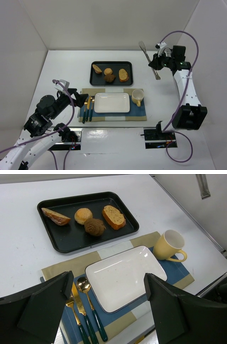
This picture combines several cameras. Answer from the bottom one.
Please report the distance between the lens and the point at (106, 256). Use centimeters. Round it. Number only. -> 47
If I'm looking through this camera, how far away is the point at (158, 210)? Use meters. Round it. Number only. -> 0.69
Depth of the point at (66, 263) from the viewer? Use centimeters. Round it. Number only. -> 43
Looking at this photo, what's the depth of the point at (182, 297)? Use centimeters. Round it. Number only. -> 8
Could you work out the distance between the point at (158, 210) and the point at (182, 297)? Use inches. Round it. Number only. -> 27
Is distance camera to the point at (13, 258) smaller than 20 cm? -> nope
